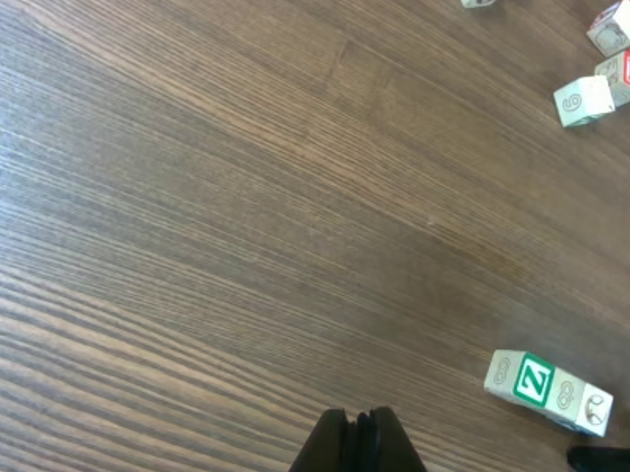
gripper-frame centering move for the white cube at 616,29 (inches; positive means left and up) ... (-8.4, 2.3)
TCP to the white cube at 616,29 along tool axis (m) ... 0.390
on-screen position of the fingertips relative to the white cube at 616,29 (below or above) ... below
